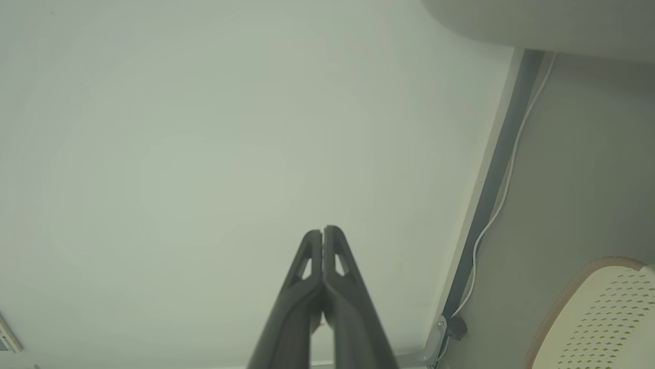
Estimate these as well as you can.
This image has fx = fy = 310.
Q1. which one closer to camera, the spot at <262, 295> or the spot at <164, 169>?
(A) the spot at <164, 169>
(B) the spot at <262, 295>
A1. A

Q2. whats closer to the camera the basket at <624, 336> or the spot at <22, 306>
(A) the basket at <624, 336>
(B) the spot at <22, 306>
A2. A

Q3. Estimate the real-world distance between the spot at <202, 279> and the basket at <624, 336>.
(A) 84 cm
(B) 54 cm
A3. A

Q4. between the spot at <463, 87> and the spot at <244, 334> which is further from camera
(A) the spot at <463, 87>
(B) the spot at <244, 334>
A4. B

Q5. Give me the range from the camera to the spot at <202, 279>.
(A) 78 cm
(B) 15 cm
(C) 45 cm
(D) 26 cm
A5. A

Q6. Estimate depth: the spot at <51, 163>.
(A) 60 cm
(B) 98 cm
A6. A

